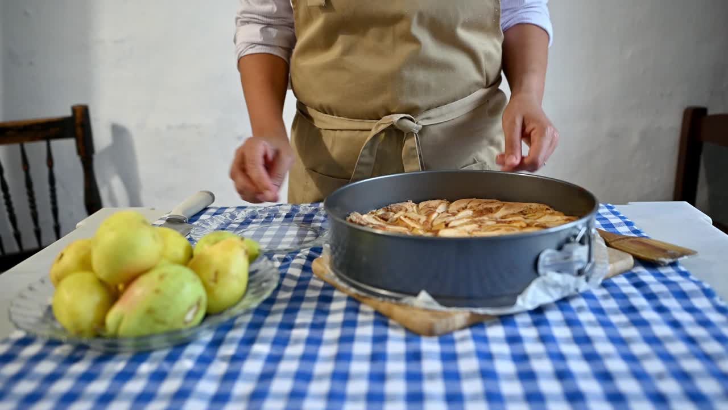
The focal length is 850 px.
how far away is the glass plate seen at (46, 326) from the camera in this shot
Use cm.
76cm

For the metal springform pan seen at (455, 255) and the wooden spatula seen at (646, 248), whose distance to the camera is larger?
the wooden spatula

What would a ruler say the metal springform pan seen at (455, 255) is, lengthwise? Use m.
0.25m

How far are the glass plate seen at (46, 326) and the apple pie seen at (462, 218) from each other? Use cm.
45cm

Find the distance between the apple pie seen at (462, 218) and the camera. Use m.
0.95m

